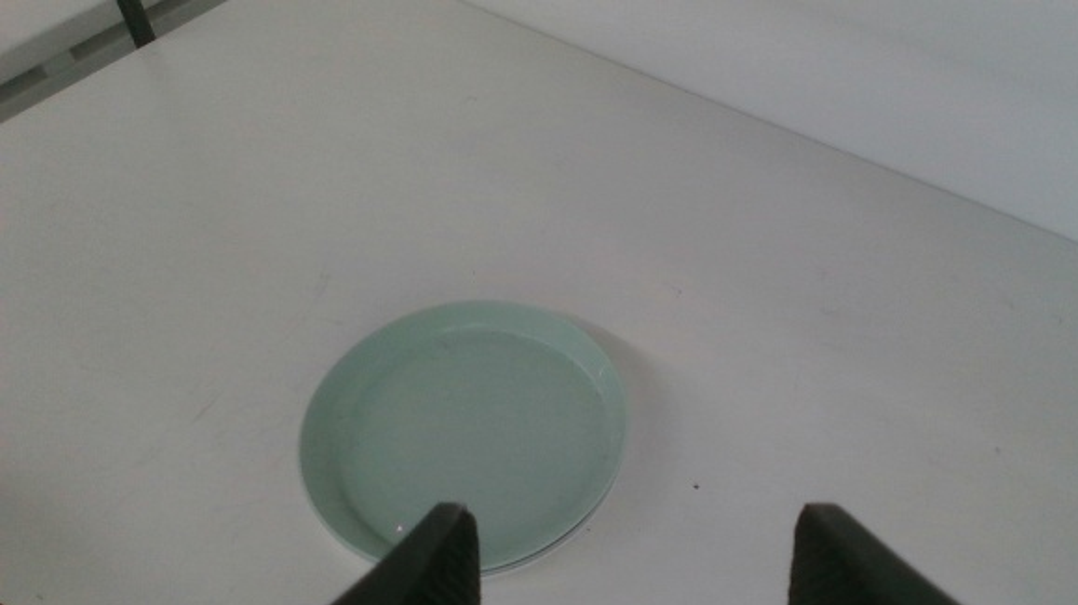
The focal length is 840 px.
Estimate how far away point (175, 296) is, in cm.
58.2
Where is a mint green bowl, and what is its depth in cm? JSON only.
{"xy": [466, 412], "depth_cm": 51.3}
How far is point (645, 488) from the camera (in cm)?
48.9
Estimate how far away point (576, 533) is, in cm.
45.6
